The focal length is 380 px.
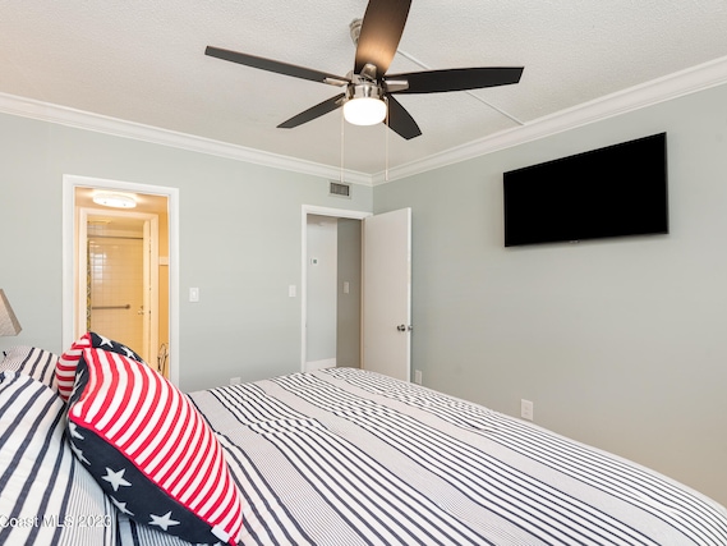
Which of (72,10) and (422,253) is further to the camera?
(422,253)

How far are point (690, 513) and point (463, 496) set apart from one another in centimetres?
57

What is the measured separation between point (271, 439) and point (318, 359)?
4032 millimetres

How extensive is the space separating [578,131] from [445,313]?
1701 mm

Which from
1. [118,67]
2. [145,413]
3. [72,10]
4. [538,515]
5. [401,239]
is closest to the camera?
[145,413]

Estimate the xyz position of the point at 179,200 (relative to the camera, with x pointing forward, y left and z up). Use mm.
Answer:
(3021, 1460, 578)

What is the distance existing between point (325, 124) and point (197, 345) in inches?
78.6

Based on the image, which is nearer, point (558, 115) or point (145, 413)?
point (145, 413)

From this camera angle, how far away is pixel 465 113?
2.59 metres

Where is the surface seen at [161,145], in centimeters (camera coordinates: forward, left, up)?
(295, 157, 99)

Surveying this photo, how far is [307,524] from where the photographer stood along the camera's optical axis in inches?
35.9

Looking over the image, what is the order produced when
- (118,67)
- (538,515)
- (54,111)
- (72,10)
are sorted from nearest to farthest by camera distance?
(538,515) < (72,10) < (118,67) < (54,111)

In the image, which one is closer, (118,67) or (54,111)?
(118,67)

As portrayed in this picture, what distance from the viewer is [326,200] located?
12.7 feet

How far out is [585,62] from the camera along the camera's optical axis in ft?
6.56

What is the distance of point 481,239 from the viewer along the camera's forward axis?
10.4ft

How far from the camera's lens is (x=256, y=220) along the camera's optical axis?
342 cm

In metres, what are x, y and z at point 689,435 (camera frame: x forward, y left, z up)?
(2.11, -1.77, -0.88)

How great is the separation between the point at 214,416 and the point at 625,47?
2.55 m

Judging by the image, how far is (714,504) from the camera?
3.58 feet

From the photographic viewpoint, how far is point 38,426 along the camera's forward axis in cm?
77

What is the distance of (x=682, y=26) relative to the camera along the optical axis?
67.3 inches

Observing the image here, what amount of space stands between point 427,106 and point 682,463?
2.53m
